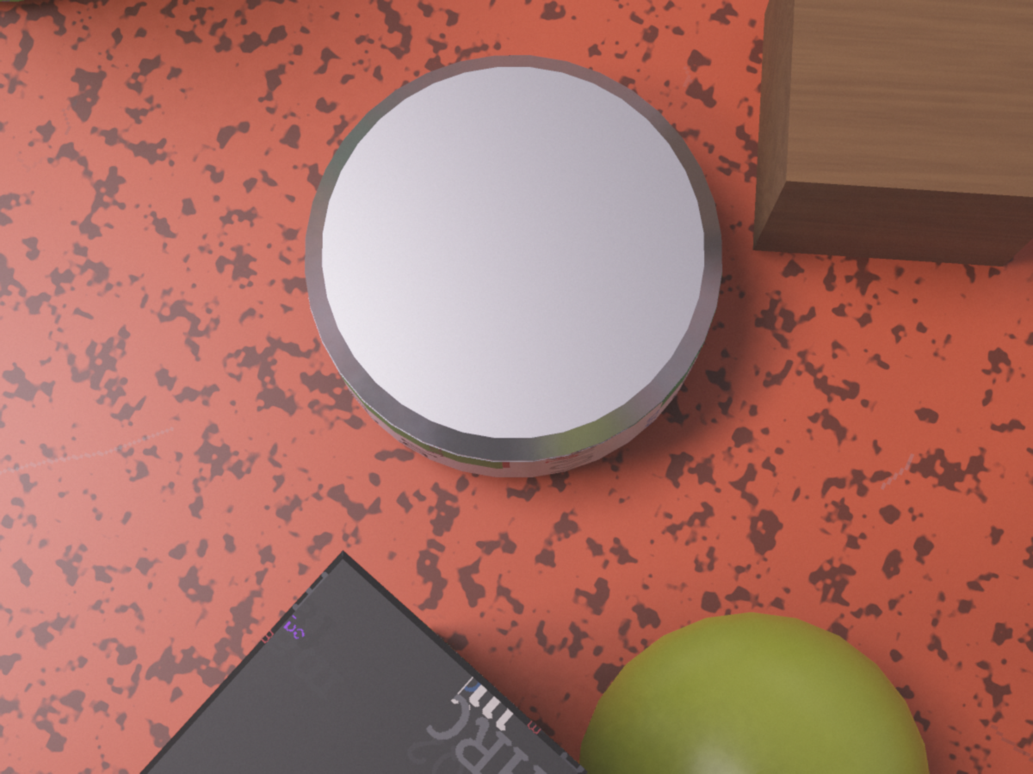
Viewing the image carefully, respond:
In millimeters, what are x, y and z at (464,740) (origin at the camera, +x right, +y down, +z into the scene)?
(-6, 40, 212)

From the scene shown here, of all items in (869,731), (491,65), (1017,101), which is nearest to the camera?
(869,731)

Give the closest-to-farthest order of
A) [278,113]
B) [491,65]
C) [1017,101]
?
1. [1017,101]
2. [491,65]
3. [278,113]

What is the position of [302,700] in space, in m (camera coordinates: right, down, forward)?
(-0.024, 0.035, 0.213)

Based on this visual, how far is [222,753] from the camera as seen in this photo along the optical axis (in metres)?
0.212

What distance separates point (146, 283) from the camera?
41.6 centimetres

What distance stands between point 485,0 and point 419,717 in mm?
248

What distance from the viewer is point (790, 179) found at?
0.363 metres

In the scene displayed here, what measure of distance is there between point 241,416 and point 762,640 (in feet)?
0.418

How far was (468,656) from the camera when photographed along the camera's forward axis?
402mm

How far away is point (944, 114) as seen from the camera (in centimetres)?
36.5

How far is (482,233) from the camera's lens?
0.382 m

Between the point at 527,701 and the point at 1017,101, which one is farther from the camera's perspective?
the point at 527,701

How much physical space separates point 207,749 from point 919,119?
21.0 cm

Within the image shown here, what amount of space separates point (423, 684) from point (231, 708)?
0.071ft

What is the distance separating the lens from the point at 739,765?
0.337 meters

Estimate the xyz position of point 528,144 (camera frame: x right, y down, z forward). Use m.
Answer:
(0.003, -0.049, 0.385)

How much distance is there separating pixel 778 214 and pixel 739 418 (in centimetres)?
4.9

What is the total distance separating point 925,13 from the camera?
368 mm

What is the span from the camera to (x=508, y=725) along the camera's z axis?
21.3cm

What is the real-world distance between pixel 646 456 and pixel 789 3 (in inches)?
3.95
